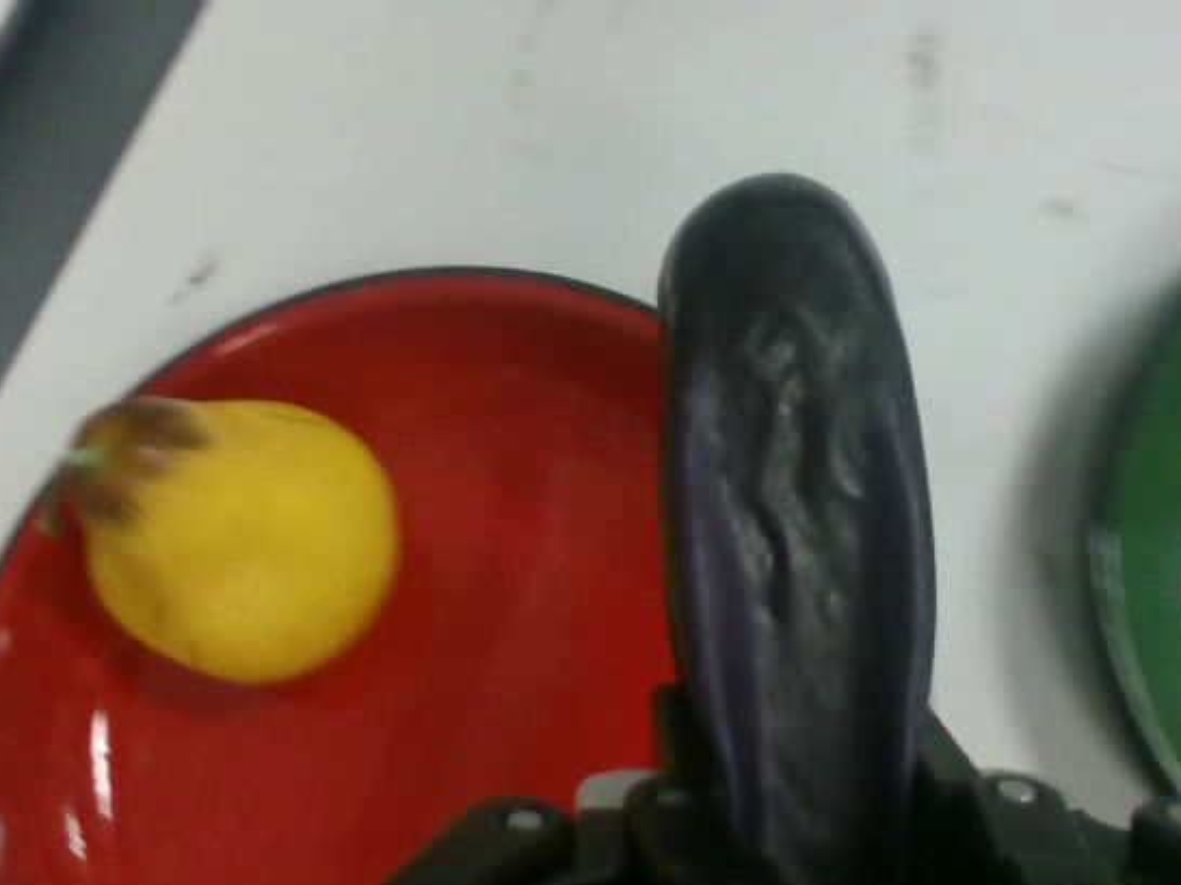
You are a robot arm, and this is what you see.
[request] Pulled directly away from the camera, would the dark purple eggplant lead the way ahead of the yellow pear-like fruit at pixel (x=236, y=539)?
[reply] No.
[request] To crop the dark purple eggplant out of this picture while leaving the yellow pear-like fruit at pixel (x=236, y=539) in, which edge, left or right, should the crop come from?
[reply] Right.
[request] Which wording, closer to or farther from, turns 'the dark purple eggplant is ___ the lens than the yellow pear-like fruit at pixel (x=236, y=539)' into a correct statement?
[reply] Closer to.
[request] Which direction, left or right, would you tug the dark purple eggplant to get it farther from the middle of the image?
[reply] Right.
